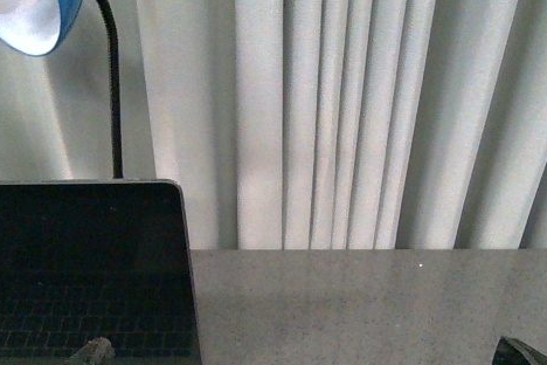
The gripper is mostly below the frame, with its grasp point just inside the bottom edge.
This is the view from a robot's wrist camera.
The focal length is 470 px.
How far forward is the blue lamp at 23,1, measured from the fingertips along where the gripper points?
around 31.2 centimeters
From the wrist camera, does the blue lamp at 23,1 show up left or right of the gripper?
left
